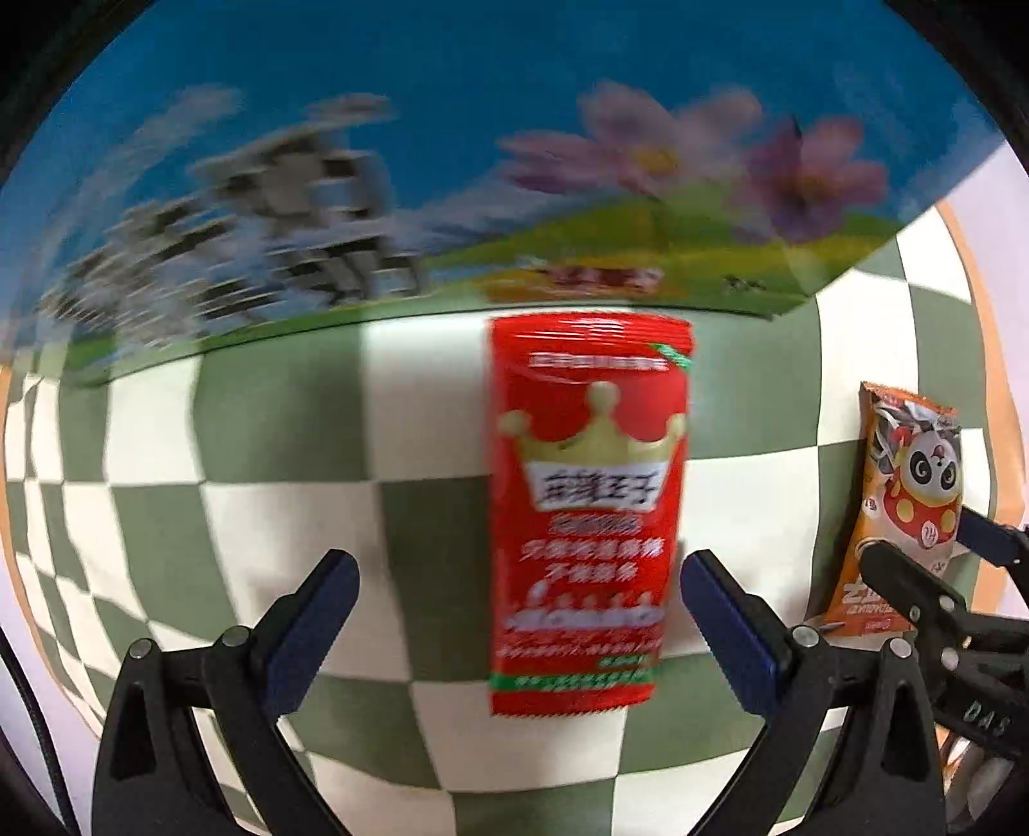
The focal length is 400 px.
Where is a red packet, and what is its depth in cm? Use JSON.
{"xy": [582, 515], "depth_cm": 9.9}
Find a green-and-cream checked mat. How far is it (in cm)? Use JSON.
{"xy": [290, 515], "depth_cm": 11.3}
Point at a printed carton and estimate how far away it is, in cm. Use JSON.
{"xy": [451, 116], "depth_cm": 4.4}
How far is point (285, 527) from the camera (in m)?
0.11
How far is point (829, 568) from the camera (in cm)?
11.0
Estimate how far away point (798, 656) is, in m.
0.06
